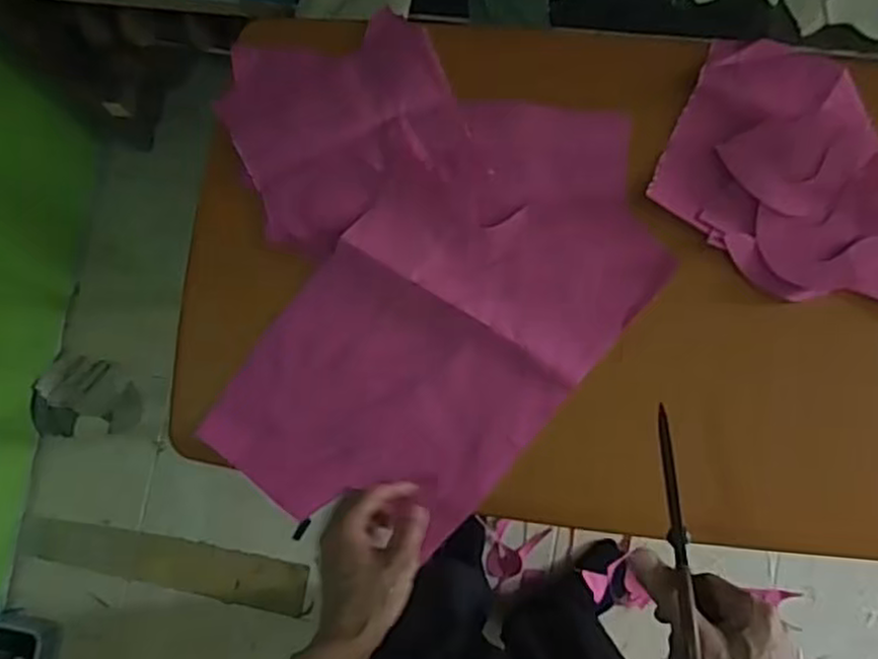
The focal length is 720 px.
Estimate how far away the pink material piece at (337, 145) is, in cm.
73.4
